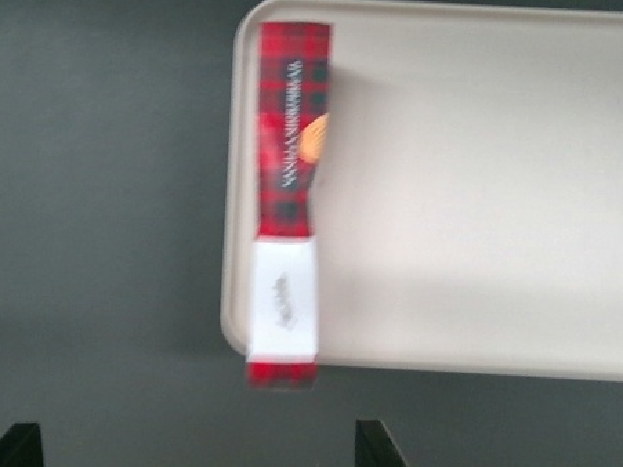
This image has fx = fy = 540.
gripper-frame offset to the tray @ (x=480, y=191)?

Right 19.9 centimeters / up 5.8 centimeters / forward 25.1 centimeters

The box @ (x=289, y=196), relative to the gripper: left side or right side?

Right

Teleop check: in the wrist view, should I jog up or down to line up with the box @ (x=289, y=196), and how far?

Up 5.9 centimeters

